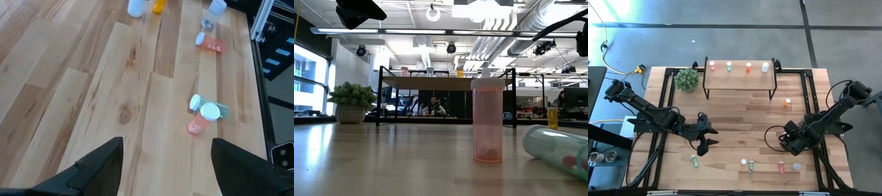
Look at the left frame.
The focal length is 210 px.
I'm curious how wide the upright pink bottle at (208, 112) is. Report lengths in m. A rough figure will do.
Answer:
0.02 meters
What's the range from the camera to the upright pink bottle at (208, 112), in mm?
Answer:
296 millimeters
